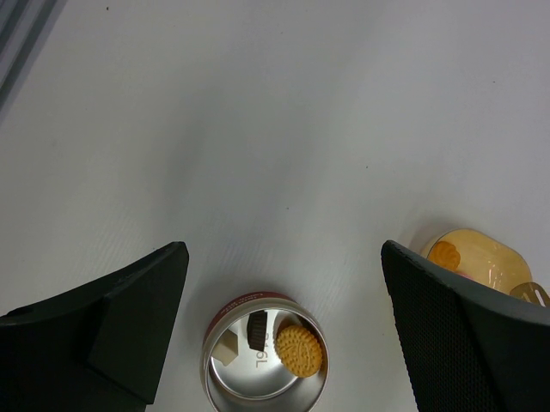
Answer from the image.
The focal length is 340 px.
### width of the round orange cookie at (298, 351)? (Unit: millimetres)
47 mm

### Camera distance of the round orange cookie at (298, 351)? (Unit: millimetres)
310 mm

